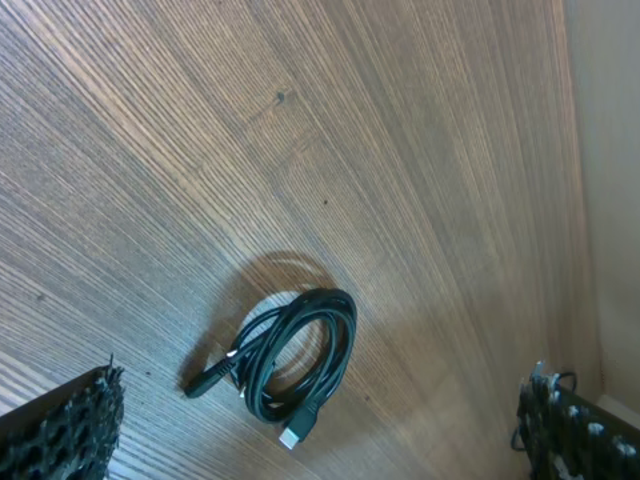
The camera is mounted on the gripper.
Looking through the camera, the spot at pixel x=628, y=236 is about 54.8 cm away.
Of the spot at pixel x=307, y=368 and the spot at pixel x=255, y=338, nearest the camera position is the spot at pixel x=255, y=338.
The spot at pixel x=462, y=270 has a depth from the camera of 44.8 cm.
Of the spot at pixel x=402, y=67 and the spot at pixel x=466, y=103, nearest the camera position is the spot at pixel x=402, y=67.
